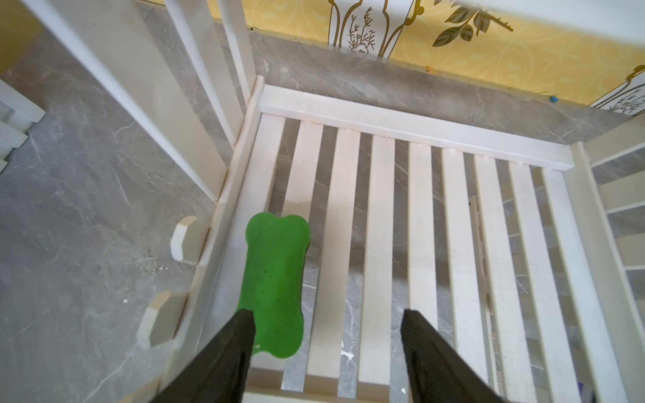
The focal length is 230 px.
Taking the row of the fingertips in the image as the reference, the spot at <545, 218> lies above it.
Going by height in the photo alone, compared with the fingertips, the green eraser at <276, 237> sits higher.
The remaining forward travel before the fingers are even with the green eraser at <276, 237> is 5.1 cm.
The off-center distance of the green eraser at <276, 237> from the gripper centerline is 2.9 cm to the left.
